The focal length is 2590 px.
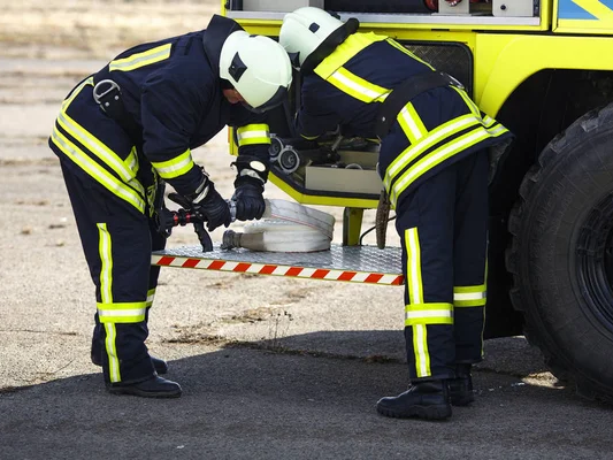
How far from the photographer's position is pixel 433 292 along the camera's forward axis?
33.9ft

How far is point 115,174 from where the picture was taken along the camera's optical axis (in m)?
11.0

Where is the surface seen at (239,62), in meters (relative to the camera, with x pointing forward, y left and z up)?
(10.55, 0.27, 0.68)

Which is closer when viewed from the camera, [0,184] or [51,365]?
[51,365]

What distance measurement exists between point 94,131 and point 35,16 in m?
63.1

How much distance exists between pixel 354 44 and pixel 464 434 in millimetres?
1728

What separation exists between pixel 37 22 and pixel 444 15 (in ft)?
192

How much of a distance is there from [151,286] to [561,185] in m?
2.52

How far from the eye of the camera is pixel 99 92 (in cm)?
1107

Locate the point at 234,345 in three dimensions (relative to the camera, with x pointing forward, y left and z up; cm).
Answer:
(1307, 37, -58)

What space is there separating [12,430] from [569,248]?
7.70 ft

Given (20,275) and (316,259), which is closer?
(316,259)

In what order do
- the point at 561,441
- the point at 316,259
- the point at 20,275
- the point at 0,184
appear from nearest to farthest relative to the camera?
1. the point at 561,441
2. the point at 316,259
3. the point at 20,275
4. the point at 0,184

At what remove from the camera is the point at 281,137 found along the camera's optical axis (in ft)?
40.6

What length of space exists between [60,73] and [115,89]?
33.3 metres

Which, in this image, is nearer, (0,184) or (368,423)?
(368,423)

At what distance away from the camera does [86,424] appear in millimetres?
10254

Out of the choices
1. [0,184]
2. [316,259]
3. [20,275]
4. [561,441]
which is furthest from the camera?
[0,184]

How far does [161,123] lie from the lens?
10560 mm

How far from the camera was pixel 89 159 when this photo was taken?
36.3 ft

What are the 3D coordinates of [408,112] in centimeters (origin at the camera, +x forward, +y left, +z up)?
(1029, -41, 47)

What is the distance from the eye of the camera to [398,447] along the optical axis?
9564 mm

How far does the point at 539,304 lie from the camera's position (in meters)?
10.6
